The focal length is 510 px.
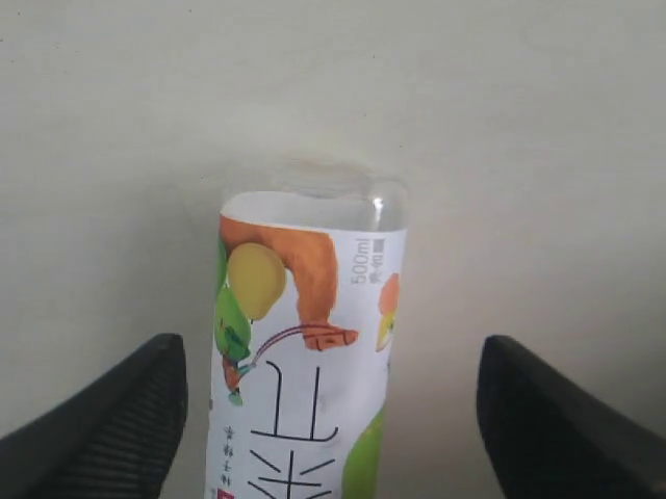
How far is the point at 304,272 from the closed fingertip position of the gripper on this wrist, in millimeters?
41

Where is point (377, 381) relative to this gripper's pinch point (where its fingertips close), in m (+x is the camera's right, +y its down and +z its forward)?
(0.013, 0.015, 0.046)

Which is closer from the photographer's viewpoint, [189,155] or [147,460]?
[147,460]

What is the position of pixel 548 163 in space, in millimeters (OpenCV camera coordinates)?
(87, -26, 206)

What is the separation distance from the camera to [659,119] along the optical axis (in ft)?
0.657

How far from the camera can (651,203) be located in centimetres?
20.6

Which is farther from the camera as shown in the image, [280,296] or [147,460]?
[280,296]

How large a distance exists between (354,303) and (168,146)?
0.110m

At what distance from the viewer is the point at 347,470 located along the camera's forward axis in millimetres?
167

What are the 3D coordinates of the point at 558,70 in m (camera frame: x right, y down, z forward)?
(0.087, -0.061, 0.199)

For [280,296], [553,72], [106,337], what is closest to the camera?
[280,296]

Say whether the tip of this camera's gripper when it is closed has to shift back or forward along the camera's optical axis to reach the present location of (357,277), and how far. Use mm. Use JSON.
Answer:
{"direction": "forward", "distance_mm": 35}

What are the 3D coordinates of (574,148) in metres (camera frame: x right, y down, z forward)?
(0.096, -0.032, 0.204)

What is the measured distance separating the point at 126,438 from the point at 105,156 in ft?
0.510

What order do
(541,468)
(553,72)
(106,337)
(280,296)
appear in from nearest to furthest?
(541,468), (280,296), (553,72), (106,337)

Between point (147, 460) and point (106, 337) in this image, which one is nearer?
point (147, 460)

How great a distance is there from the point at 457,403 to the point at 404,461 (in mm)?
37

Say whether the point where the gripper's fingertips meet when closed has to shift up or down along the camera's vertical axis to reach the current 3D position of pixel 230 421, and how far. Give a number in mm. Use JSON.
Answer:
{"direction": "down", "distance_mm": 29}

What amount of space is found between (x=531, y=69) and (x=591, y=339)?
0.377 ft

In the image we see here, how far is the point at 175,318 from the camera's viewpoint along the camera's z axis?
8.96 inches

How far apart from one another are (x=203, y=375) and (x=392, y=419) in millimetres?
87

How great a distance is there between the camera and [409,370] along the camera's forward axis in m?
0.226

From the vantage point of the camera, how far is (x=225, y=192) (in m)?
0.215

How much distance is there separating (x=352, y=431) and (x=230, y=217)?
79 mm

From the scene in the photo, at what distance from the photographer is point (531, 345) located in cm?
22.1

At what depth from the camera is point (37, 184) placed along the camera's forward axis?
0.220 metres

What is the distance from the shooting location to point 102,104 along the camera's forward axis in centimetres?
21.2
